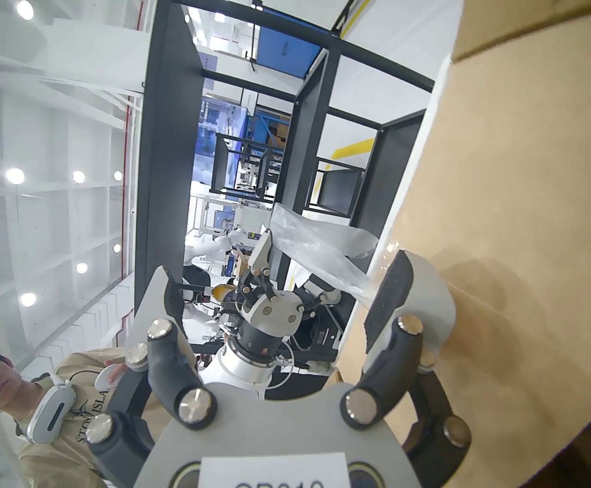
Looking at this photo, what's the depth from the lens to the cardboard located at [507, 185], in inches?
Approximately 3.4 inches.
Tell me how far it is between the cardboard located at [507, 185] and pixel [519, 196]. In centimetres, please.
That's roughly 0.7 centimetres.
